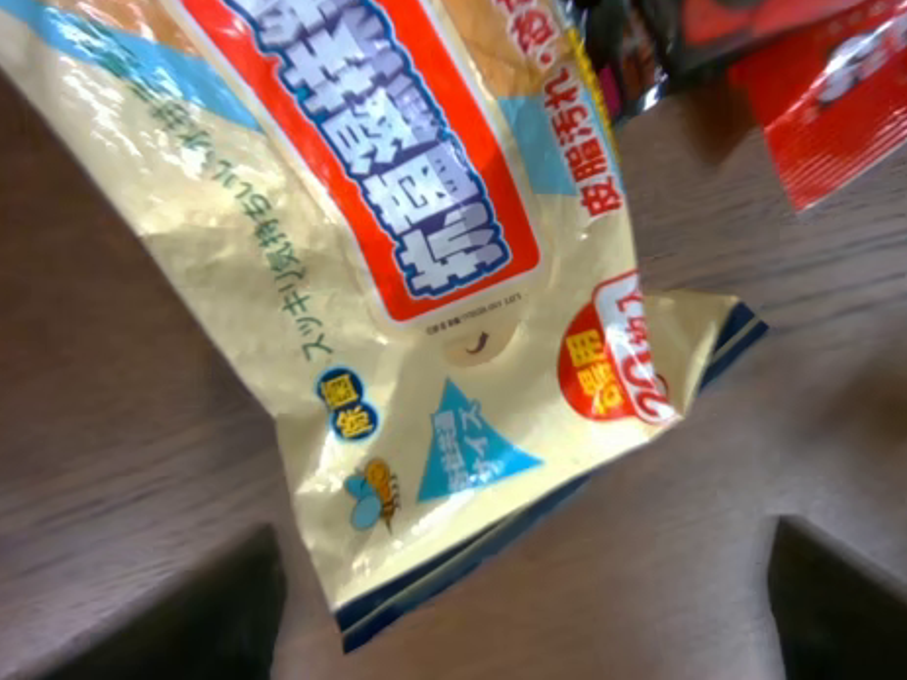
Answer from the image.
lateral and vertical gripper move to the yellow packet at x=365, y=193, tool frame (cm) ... 3.7 left; 3.6 up
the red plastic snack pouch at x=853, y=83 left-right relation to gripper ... right
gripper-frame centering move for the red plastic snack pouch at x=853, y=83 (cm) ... 8.7 right; 5.7 up
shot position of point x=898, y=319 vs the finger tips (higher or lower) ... higher
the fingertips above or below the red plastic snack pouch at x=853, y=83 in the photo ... below
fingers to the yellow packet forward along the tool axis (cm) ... 7.4
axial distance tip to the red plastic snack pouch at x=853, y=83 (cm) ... 11.1
